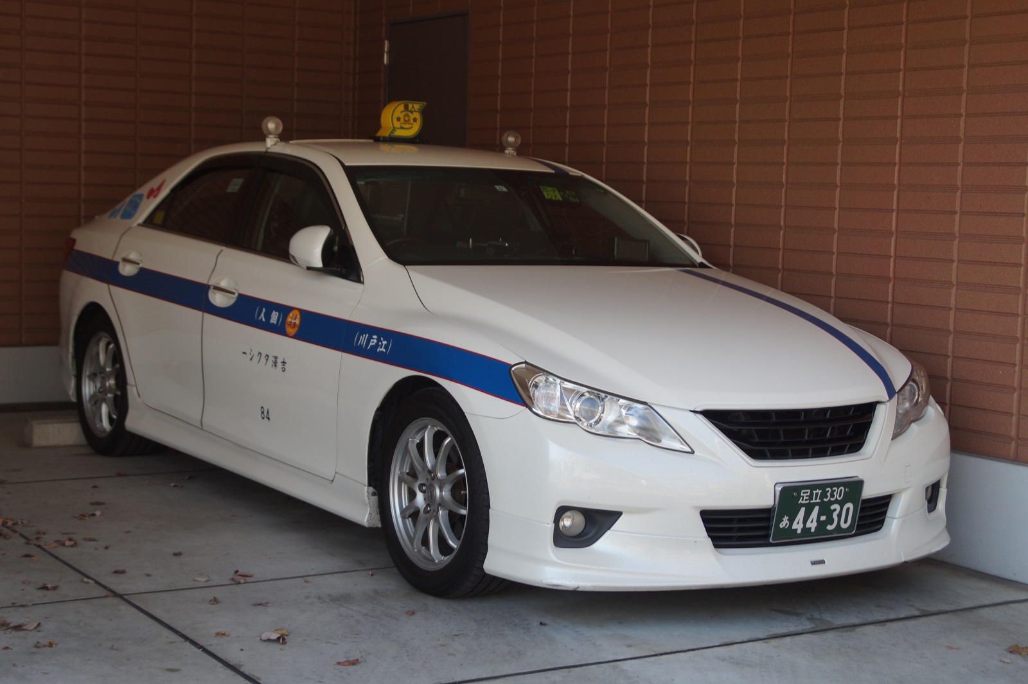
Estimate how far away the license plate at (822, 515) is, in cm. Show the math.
Edges: (773, 513), (859, 507)
Physical span: about 24.6 cm
Span in the image = sqrt((859 - 773)^2 + (513 - 507)^2) = 86 px
Focal length: about 1480 px
Depth = focal length * physical span / span in the image = 1480 * 24.6 / 86 = 423.3 cm
